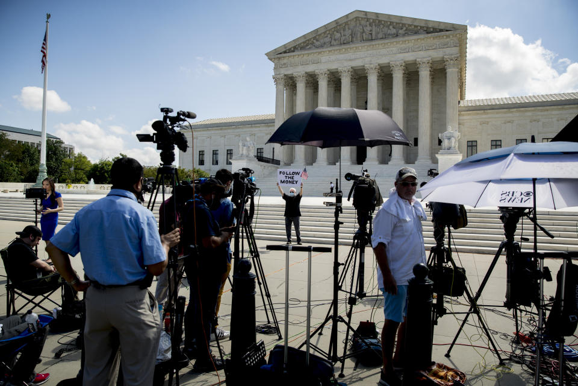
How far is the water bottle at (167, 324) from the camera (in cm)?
377.7
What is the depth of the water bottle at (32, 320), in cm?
336.3
